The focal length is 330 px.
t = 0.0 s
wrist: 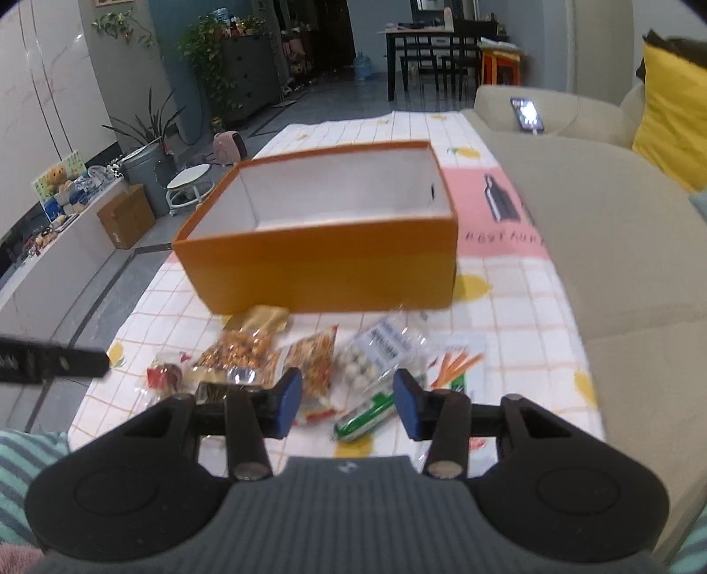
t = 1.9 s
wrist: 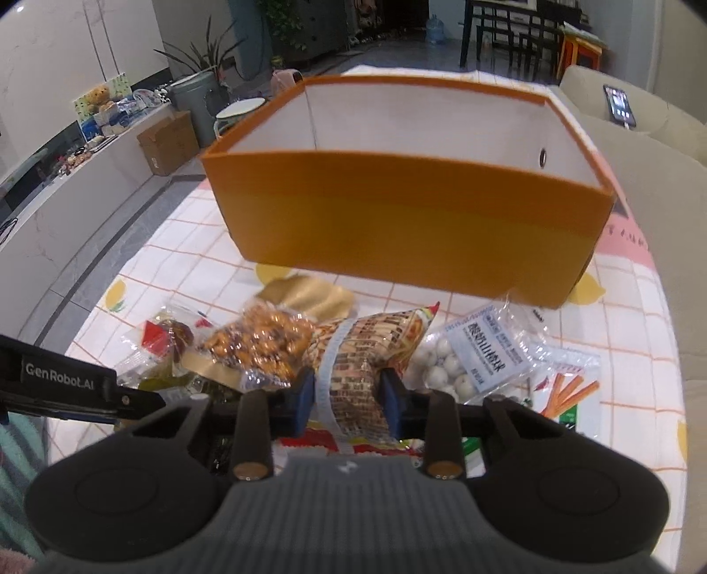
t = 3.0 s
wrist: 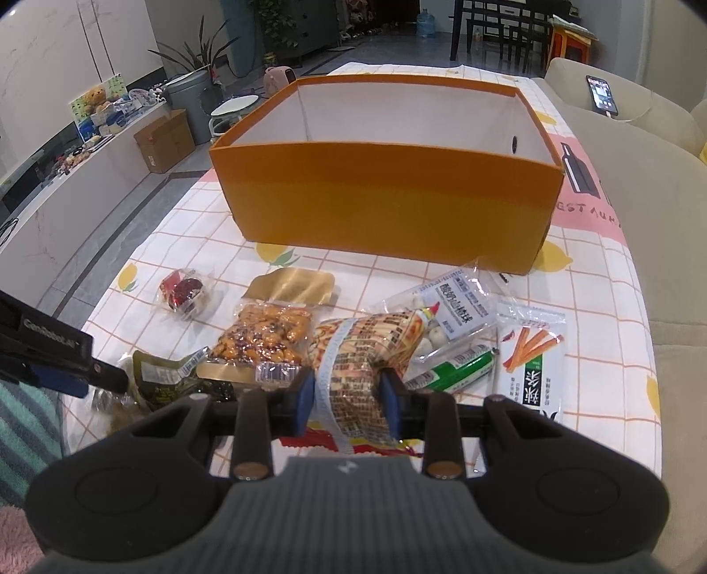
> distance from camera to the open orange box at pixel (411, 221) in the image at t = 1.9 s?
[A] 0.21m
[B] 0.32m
A
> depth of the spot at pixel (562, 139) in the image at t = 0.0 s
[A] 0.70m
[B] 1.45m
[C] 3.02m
A
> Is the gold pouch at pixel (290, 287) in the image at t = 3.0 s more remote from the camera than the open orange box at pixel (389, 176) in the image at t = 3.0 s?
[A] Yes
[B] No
A
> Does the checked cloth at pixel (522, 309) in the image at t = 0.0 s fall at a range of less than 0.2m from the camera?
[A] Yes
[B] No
B
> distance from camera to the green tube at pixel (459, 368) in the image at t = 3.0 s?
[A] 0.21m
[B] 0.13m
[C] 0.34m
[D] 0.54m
A
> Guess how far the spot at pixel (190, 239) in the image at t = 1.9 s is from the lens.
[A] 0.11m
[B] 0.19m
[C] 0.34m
C
